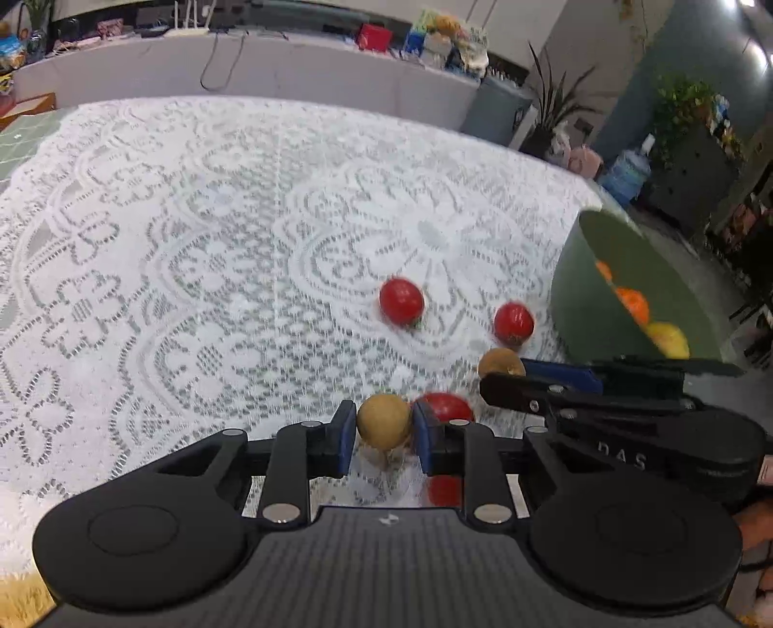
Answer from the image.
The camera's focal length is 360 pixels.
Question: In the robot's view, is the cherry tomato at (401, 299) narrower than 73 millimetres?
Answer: Yes

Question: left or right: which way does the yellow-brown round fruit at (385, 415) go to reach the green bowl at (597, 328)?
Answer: Right

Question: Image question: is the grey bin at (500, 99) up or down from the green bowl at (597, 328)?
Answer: Up

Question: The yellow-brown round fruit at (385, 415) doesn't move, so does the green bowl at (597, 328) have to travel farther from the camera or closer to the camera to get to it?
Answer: Closer

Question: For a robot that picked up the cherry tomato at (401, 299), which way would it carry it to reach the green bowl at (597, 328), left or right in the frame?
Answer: Right

